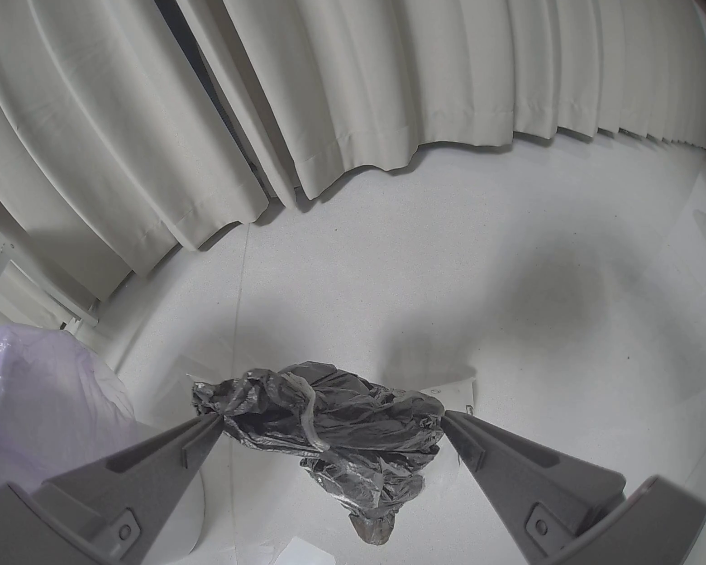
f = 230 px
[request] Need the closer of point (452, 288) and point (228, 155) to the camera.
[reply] point (452, 288)
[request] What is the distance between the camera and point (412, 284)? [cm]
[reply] approx. 30.9 centimetres
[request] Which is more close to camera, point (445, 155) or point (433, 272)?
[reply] point (433, 272)
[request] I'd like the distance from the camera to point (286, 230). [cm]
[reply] approx. 46.6 centimetres
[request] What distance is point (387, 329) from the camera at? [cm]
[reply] approx. 27.5 centimetres
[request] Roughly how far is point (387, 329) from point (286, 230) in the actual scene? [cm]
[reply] approx. 30.7 centimetres
